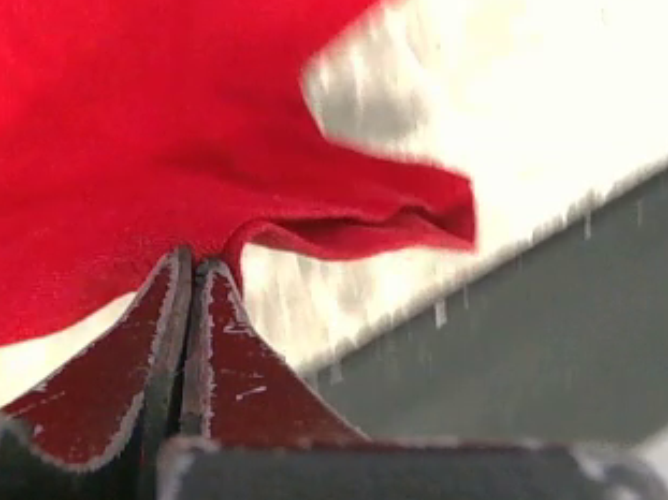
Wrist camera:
From the viewpoint of this photo, the point at <54, 250> is 28.2 centimetres away.
The segment joining the point at <353, 28> and the point at <441, 26> has a length of 3.9 centimetres.
The straight-line distance between the point at <59, 24> and the point at <63, 59> is 1.3 centimetres.
